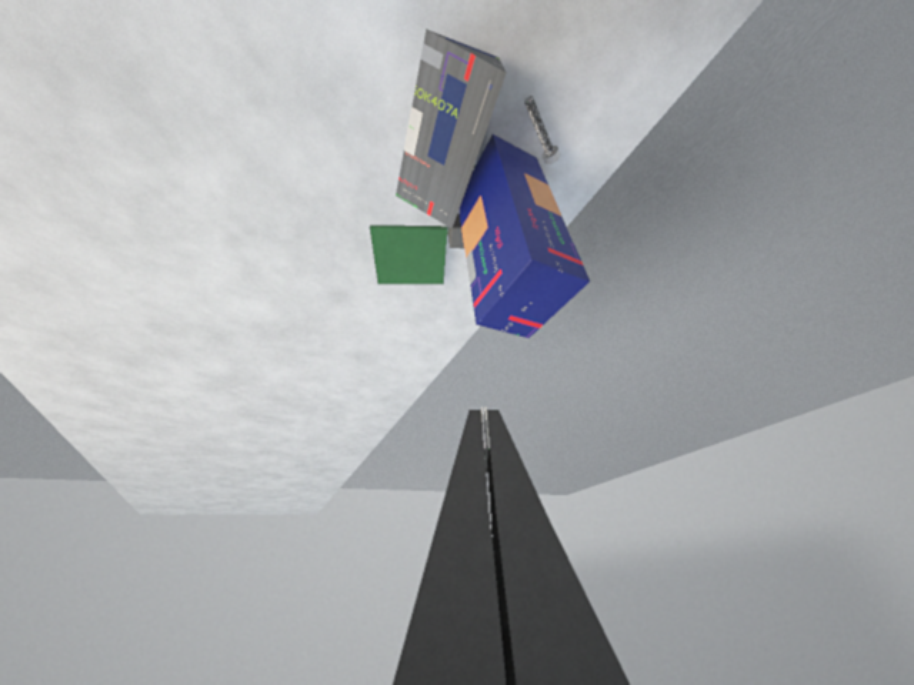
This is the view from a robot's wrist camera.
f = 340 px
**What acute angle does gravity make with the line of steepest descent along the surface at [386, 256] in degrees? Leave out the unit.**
90

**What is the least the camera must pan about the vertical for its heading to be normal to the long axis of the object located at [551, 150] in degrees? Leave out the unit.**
57

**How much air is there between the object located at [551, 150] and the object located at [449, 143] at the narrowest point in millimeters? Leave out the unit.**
29

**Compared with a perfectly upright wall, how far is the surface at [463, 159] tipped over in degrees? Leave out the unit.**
59

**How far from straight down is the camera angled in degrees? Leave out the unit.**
55

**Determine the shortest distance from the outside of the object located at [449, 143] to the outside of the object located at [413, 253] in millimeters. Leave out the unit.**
21

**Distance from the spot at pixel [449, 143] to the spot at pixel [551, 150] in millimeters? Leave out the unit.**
93

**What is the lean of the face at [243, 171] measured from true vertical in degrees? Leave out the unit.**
90

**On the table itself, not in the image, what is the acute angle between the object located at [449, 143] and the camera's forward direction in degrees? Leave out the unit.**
21

